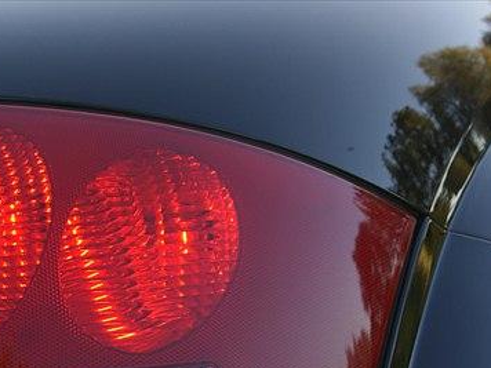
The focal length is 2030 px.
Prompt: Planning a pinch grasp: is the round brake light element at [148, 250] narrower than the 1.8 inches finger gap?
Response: Nope

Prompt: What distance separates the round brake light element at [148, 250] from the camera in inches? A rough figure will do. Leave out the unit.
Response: 43

